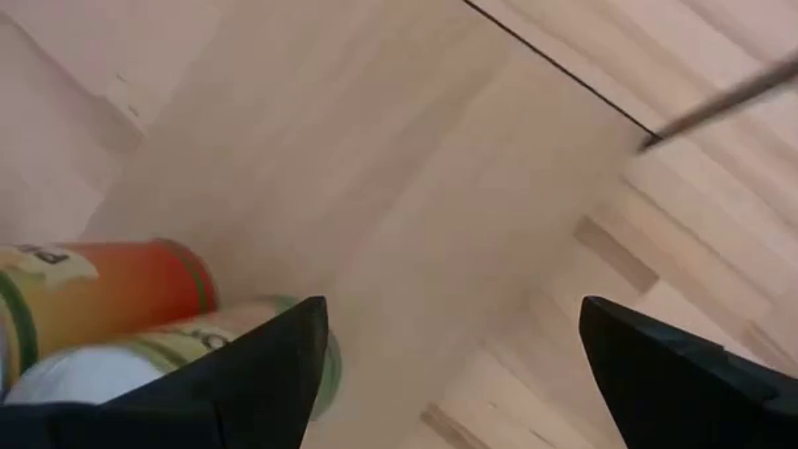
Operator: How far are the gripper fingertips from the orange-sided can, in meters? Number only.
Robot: 0.142
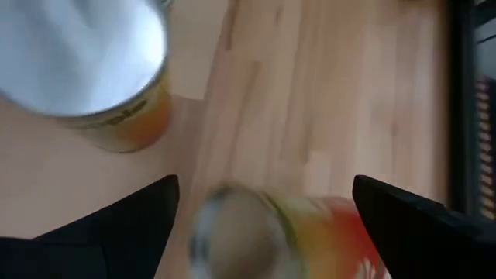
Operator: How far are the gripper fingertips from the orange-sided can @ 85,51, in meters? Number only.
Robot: 0.090
